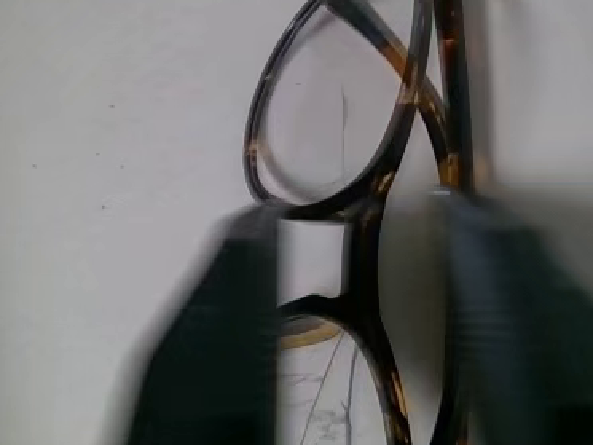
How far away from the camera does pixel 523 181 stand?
110 millimetres

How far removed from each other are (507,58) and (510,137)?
0.02 m

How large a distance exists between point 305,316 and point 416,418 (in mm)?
24

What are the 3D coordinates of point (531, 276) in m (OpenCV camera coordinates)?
(0.028, 0.006, 0.075)

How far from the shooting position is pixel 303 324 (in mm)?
111

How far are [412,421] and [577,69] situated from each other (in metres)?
0.07

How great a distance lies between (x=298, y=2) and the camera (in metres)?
0.14

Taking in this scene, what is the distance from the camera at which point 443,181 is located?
0.11 m

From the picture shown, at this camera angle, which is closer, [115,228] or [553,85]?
[553,85]

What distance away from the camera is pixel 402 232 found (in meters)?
0.11

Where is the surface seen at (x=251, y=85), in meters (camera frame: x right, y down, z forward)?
(-0.010, -0.030, 0.138)

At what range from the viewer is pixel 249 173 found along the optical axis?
0.13 meters

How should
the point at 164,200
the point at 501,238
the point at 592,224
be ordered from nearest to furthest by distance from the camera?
1. the point at 501,238
2. the point at 592,224
3. the point at 164,200

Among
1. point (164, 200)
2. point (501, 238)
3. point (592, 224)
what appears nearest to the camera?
point (501, 238)

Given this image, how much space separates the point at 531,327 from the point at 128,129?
0.353ft

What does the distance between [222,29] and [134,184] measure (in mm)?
41

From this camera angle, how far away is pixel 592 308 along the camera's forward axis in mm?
72

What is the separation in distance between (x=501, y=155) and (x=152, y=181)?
75 mm

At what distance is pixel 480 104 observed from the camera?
0.380 ft

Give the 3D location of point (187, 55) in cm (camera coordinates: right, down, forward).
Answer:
(-2.6, -3.9, 14.7)

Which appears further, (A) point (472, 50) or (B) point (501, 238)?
(A) point (472, 50)

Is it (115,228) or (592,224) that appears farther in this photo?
(115,228)

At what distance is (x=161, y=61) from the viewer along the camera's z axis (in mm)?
150
